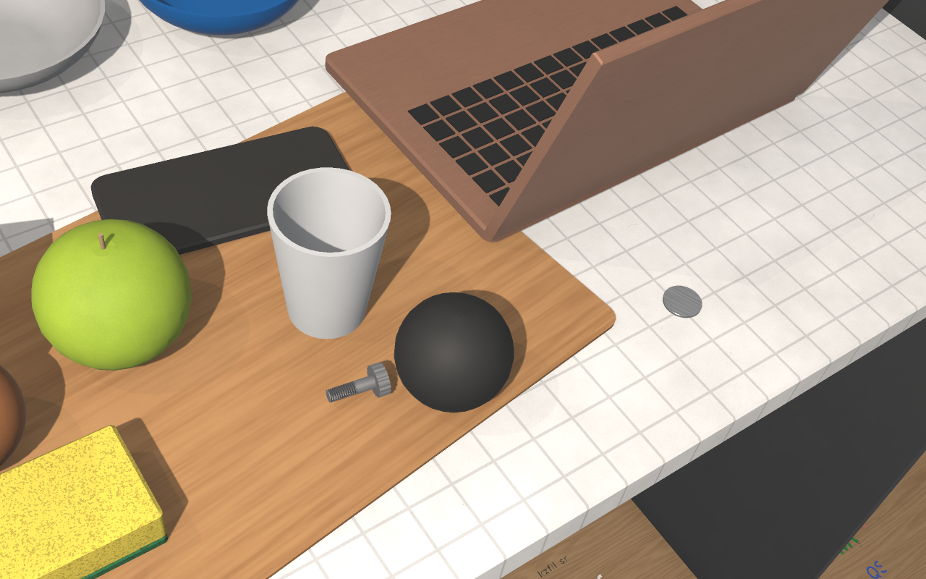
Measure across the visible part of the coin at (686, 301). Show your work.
Physical size ≈ 2.5 cm
Edge pixels: (663, 301), (701, 301)
Size in the image = 701 - 663 = 38 px
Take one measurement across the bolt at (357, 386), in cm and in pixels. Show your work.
Physical size ≈ 3.6 cm
Edge pixels: (327, 397), (388, 376)
Size in the image = √((388 - 327)² + (397 - 376)²) = 65 px
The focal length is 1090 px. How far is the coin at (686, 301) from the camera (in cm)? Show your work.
Distance = focal length × physical size / size in the image = 1090 × 2.5 / 38 = 71.7 cm
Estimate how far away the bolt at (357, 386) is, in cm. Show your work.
Distance = focal length × physical size / size in the image = 1090 × 3.6 / 65 = 60.4 cm
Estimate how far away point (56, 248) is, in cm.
57.3
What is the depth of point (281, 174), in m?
0.713
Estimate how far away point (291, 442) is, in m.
0.595
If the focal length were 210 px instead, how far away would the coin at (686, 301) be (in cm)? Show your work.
Distance = focal length × physical size / size in the image = 210 × 2.5 / 38 = 13.8 cm
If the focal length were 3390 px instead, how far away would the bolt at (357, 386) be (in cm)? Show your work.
Distance = focal length × physical size / size in the image = 3390 × 3.6 / 65 = 187.8 cm
